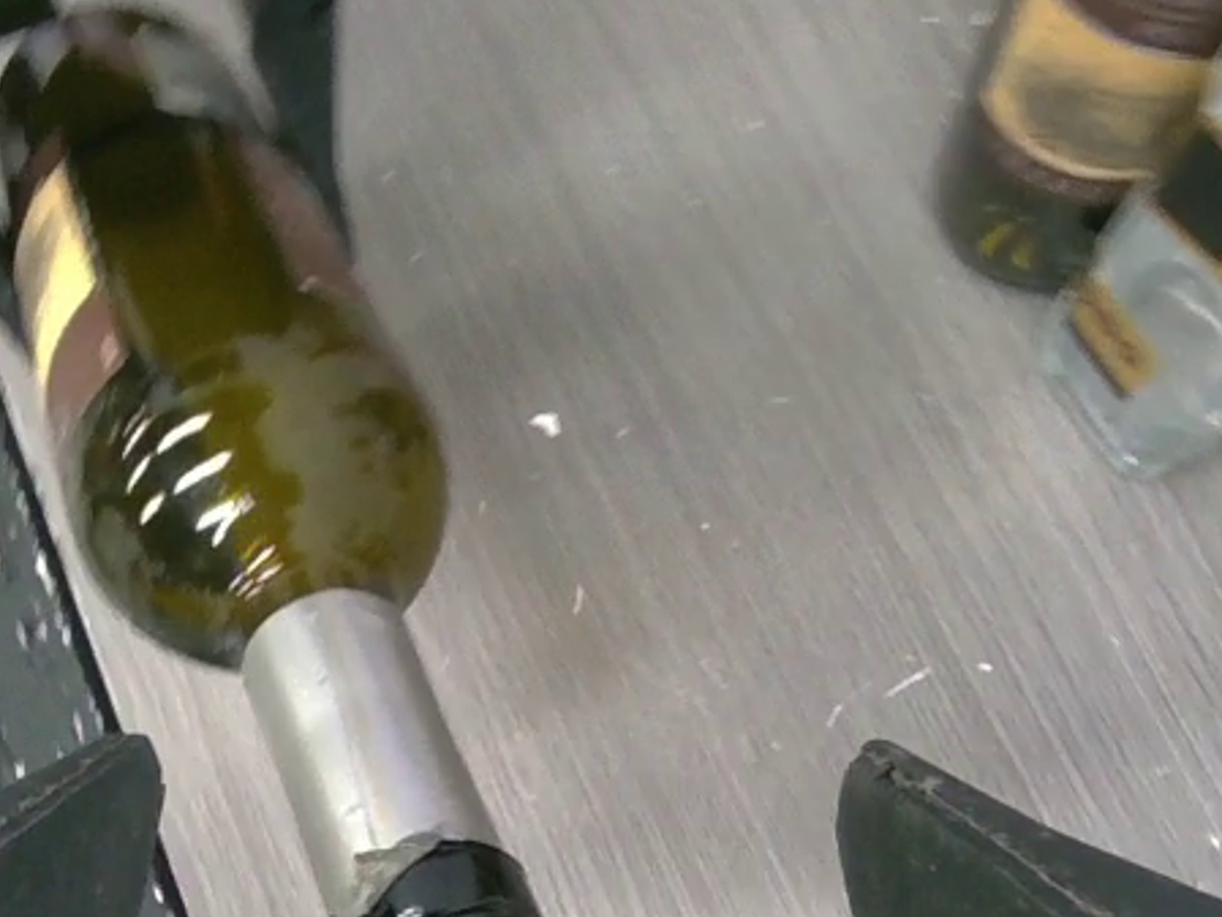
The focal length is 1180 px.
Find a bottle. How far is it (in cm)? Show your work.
Position in the image: (240, 425)
Opposite edges: (91, 573), (444, 481)
Span in the image = sqrt((444 - 91)^2 + (573 - 481)^2) = 365 px
True span: about 6.6 cm
Distance from the camera = focal length * true span / span in the image = 1180 * 6.6 / 365 = 21.3 cm
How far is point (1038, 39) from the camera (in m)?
0.283
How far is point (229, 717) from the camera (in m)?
0.433
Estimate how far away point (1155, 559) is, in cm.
38.3
